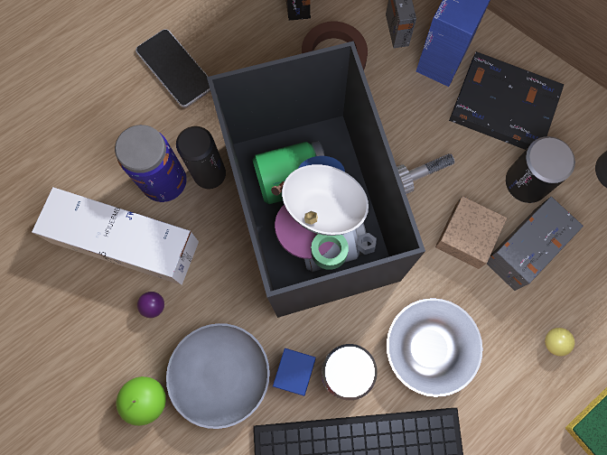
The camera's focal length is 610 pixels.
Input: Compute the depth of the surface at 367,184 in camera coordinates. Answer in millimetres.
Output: 974 millimetres.
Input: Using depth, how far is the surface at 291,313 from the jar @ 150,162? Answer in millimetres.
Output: 306 millimetres.
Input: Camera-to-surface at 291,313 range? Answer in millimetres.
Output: 940 millimetres.
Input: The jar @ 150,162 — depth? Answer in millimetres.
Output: 850 millimetres.
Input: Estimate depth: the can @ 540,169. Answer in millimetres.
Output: 878 millimetres.
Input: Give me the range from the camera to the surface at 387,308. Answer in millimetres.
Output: 940 millimetres.
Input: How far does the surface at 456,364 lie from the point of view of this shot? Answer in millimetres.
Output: 906 millimetres.
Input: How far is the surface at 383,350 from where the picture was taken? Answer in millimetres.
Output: 924 millimetres.
